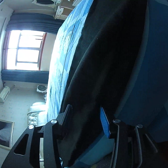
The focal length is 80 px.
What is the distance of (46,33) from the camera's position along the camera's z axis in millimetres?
2297

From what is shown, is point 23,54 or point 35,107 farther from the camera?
point 23,54

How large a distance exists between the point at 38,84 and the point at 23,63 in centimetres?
115.9

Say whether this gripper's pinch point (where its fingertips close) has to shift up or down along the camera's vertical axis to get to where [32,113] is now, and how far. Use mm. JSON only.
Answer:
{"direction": "down", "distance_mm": 679}

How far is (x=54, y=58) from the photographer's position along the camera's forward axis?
84.5 cm

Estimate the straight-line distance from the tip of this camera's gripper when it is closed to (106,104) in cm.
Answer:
3.6

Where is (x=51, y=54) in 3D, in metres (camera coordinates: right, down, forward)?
(-1.280, -1.170, 2.764)

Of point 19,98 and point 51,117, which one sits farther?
point 19,98

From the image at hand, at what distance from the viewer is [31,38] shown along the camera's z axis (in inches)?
87.38

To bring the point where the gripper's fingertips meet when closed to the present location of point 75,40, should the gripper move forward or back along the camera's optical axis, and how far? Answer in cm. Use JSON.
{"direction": "forward", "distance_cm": 11.6}

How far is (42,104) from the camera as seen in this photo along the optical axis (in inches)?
74.96

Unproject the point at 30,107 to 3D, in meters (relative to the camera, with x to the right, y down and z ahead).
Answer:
(-1.495, 0.617, 1.755)

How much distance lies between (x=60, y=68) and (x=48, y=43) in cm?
285.7

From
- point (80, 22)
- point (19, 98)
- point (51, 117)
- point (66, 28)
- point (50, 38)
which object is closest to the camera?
point (80, 22)

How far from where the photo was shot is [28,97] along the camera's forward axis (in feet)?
7.67

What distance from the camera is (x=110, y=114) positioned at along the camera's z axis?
0.283ft

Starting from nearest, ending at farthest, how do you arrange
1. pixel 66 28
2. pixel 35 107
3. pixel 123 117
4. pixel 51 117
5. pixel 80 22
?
pixel 123 117
pixel 80 22
pixel 66 28
pixel 51 117
pixel 35 107

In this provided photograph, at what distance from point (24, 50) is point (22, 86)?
5.082ft

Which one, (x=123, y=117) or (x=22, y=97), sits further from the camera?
(x=22, y=97)

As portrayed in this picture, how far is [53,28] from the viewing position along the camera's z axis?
7.176 feet

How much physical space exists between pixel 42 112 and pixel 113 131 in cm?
201.4

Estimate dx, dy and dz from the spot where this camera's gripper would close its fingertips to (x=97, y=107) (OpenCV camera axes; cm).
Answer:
(1.7, -0.6, -1.3)

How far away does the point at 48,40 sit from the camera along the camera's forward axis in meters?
2.46

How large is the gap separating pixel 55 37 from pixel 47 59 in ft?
3.12

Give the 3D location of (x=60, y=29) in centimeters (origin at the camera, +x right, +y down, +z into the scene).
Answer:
(-39.0, -87.4, 101.0)

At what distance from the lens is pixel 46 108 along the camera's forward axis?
175.9 cm

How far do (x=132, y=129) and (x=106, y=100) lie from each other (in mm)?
56
